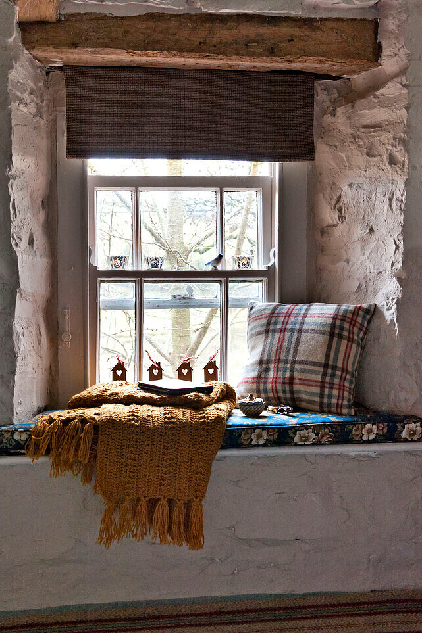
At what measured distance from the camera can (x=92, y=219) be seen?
2616mm

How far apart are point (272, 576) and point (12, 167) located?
1885 mm

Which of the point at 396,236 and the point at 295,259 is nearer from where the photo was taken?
the point at 396,236

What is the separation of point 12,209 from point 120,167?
2.26 feet

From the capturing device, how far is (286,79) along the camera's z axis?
8.01 ft

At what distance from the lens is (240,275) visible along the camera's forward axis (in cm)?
270

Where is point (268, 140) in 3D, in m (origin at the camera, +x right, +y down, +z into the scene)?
(0.26, -0.79, 2.46)

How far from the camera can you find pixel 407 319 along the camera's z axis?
2.23 m

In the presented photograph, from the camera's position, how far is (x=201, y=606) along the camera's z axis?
7.03 feet

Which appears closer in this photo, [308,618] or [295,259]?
[308,618]

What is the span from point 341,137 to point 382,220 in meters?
0.48

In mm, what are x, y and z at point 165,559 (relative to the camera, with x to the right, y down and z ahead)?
(-175, 938, 2134)

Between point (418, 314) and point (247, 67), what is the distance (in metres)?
1.27

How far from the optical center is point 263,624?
81.2 inches

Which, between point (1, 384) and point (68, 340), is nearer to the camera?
point (1, 384)

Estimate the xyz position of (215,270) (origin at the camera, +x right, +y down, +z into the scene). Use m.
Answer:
(0.02, -0.23, 2.68)

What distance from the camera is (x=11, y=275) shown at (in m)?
2.10

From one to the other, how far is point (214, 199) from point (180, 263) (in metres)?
0.36

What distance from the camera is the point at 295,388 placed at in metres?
2.38

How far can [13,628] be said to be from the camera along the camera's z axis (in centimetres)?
202

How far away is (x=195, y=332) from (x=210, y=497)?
84cm
